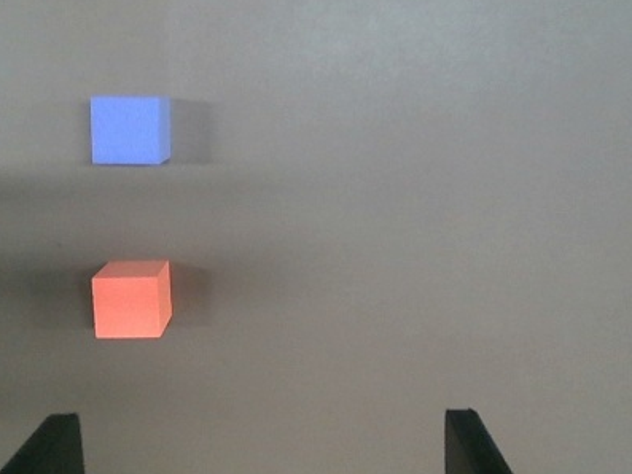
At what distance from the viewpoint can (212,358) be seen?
670mm

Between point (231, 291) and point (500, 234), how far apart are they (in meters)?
0.29

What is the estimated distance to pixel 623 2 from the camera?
59.1 centimetres

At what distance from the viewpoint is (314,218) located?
636 millimetres

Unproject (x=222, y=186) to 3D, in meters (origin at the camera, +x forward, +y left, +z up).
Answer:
(0.624, 0.096, 0.051)

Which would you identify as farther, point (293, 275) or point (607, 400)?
point (607, 400)

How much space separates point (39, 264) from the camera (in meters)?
0.64

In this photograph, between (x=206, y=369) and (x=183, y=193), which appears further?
(x=206, y=369)

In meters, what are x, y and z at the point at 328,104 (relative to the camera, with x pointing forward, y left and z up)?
(0.607, -0.012, 0.132)

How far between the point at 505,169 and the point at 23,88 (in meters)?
0.49

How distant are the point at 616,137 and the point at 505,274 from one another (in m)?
0.18

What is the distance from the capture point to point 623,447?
2.341 feet

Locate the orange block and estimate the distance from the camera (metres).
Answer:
(129, 299), 0.580 metres

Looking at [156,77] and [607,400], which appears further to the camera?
[607,400]

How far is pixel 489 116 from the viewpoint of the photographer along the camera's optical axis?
0.61 m

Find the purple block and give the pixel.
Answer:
[129, 129]

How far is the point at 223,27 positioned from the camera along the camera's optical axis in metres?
0.58

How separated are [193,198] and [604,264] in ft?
1.43

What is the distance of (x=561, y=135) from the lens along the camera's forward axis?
623mm
